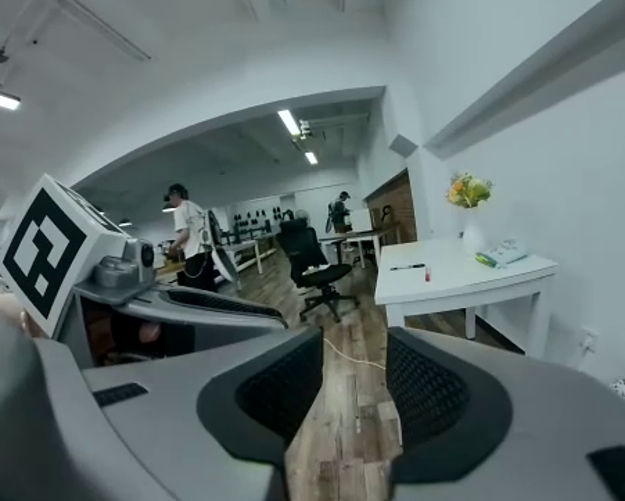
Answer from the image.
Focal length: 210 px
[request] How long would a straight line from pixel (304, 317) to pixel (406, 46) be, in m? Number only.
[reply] 2.771
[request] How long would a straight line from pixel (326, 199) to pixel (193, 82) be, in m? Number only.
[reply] 3.613
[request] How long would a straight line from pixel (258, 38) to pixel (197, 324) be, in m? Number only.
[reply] 2.666
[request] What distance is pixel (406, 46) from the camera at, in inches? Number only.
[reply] 44.4
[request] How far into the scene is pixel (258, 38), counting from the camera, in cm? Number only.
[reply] 154.4
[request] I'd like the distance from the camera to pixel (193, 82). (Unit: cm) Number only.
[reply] 173.8
